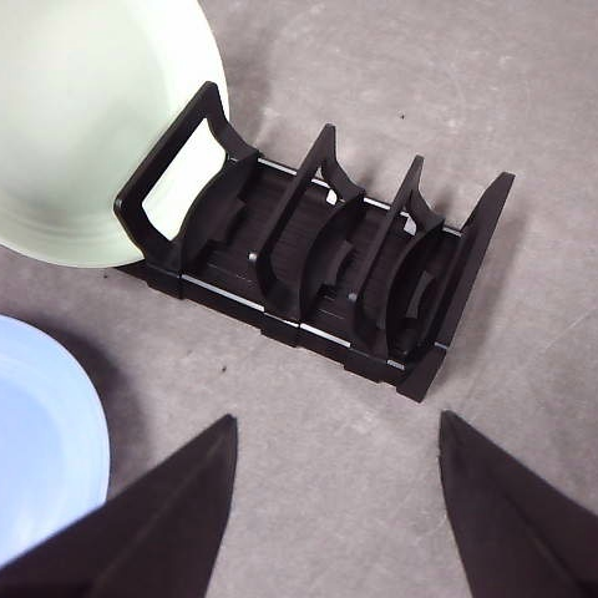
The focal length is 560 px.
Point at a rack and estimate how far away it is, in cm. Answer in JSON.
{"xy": [344, 274], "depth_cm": 36.0}
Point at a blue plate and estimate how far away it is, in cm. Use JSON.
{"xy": [18, 441], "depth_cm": 31.1}
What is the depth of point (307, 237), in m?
0.37
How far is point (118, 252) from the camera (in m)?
0.33
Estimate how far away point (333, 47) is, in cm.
47.2
